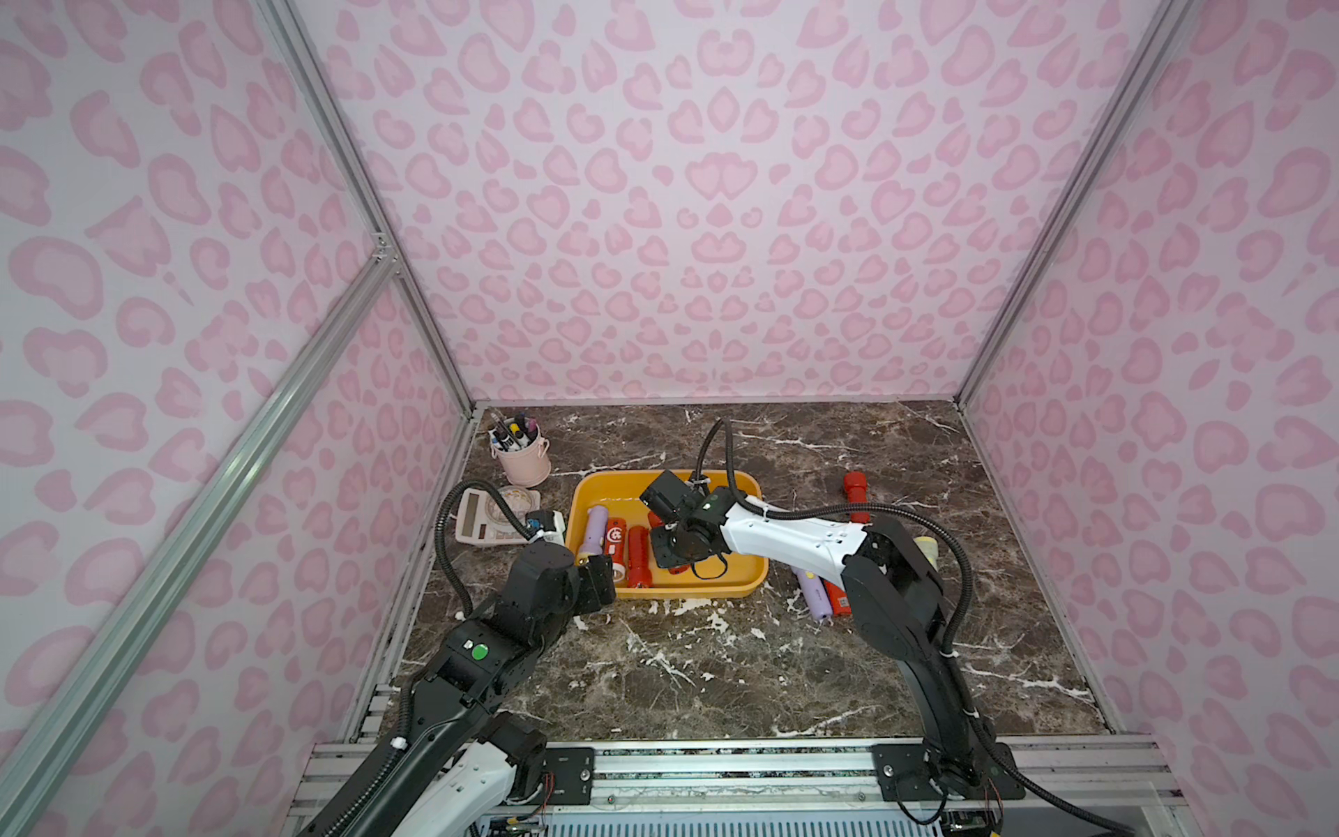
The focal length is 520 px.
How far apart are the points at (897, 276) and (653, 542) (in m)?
0.702
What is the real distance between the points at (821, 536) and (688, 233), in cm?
63.7
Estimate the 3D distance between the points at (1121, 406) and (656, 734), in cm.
89.3
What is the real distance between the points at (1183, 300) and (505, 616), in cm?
98.2
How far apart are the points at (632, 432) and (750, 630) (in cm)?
50.8
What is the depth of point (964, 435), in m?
1.166
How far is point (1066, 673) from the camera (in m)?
0.839
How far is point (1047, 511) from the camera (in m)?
1.010
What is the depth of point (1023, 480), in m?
1.073
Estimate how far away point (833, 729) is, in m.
0.792
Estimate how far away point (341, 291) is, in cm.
84.8
